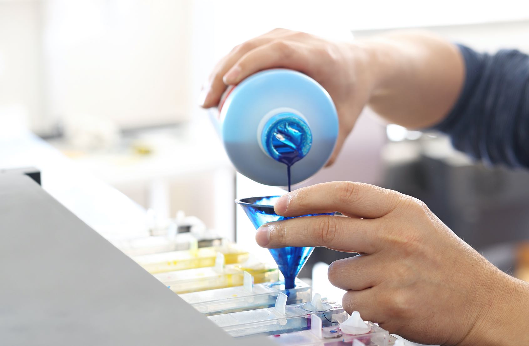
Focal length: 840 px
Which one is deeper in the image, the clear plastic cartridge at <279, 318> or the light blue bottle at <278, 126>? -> light blue bottle
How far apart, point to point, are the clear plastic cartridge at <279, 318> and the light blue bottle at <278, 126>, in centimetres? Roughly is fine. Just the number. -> 15
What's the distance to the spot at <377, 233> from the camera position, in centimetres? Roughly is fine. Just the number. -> 59
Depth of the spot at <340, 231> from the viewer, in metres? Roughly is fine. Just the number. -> 0.58
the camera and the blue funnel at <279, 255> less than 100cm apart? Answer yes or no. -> yes
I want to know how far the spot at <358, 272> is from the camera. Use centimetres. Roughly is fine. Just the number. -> 59
